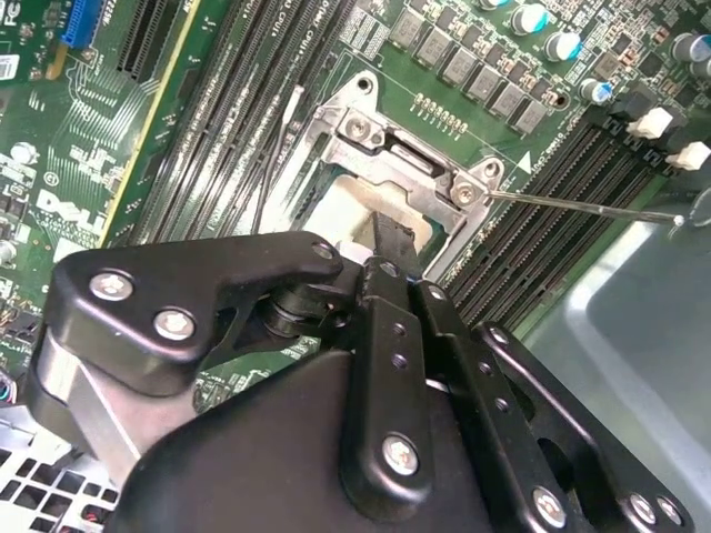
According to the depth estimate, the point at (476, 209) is 0.171 m from the camera.
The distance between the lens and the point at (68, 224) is 0.173 m.
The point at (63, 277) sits 0.066 m from the camera.
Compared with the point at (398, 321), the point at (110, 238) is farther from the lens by 0.049 m.
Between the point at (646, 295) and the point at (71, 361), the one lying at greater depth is the point at (646, 295).
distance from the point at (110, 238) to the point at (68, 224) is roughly 0.042 m
